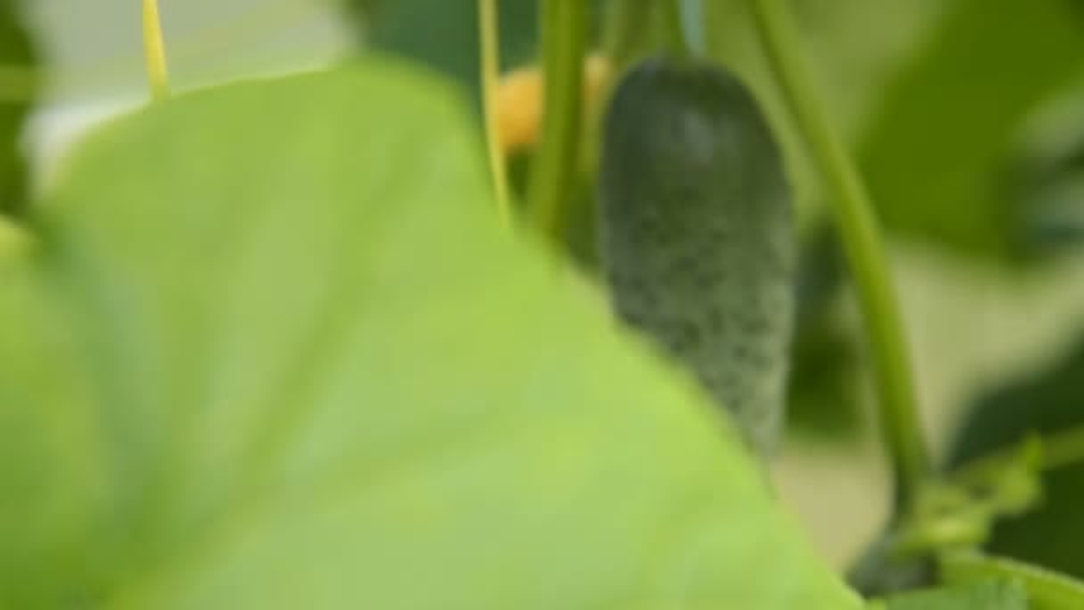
* **est. distance pixel (134, 437) to the cucumber @ (703, 232) (mm):** 189
* **extra depth of the cucumber @ (703, 232) over pixel (134, 437) (mm):** 164
* **pixel (179, 462) depth value (mm):** 309
